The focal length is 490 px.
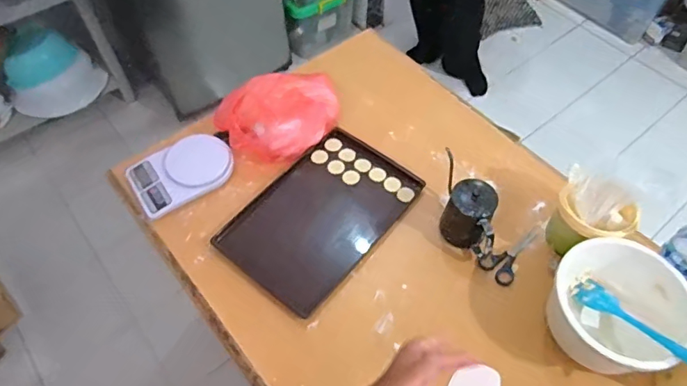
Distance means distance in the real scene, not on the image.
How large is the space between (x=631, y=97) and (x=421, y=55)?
98.0 centimetres

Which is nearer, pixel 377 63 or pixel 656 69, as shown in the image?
pixel 377 63

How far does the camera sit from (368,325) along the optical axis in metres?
0.841

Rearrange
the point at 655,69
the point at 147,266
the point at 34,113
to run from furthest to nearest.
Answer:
the point at 655,69
the point at 34,113
the point at 147,266

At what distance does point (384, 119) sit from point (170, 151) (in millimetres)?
489

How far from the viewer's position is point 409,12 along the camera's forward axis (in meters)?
2.262

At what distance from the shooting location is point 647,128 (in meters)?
2.122

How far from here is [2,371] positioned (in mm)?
1544

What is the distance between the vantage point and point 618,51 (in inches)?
94.04

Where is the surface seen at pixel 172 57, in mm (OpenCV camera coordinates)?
(-719, -571, 2084)

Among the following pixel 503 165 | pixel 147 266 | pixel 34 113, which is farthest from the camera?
pixel 34 113

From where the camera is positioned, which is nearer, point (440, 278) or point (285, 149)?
point (440, 278)

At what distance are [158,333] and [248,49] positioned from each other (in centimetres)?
122.1

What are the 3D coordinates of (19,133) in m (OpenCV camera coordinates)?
(-1.310, -0.241, 2.009)

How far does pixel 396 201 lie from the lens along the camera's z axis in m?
0.982

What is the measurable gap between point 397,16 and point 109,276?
66.30 inches

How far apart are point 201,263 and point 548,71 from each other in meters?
2.051

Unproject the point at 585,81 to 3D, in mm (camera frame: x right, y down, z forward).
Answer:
(1150, -531, 2305)

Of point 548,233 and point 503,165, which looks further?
point 503,165

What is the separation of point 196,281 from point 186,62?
1468mm

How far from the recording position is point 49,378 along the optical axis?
1549mm

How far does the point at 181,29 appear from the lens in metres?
2.023

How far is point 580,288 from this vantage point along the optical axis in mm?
855
